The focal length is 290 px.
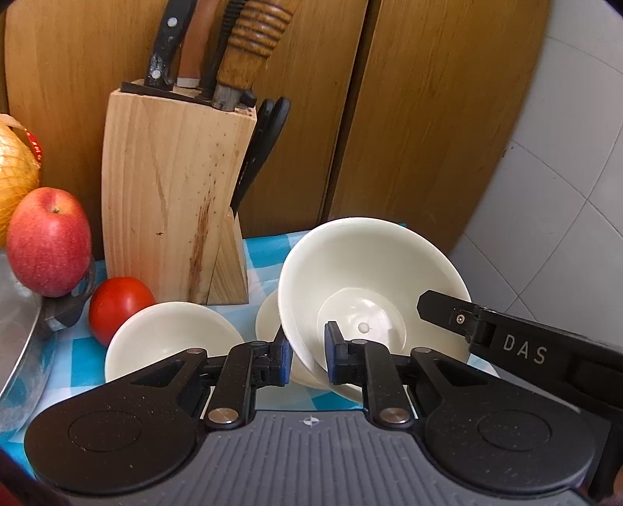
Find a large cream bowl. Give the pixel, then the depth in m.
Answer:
(370, 273), 0.184 m

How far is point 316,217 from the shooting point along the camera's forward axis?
407mm

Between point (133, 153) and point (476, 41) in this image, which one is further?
point (476, 41)

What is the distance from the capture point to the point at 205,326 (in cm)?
23.1

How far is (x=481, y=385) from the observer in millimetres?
64

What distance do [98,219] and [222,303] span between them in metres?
0.176

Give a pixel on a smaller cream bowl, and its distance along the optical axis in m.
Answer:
(171,339), 0.225 m

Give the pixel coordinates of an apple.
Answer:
(47, 241)

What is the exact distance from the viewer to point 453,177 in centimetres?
45.3

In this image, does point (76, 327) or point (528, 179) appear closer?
point (76, 327)

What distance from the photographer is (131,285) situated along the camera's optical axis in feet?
0.725

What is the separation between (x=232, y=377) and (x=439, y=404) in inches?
2.25

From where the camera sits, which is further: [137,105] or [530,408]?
[137,105]

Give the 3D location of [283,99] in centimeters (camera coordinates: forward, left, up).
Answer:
(19.3, 2.1, 12.2)

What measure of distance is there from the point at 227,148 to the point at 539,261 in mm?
562

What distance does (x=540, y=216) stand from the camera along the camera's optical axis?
1.377 ft

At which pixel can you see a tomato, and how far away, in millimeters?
[117,304], 205 millimeters

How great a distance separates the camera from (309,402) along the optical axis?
0.774 ft

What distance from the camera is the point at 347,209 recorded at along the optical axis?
41.2 cm

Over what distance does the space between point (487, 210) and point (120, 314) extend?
654mm

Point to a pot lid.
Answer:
(16, 350)

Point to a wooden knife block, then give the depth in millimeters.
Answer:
(171, 202), 207 millimeters

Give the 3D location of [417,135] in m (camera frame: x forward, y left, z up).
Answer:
(0.358, -0.147, 0.177)
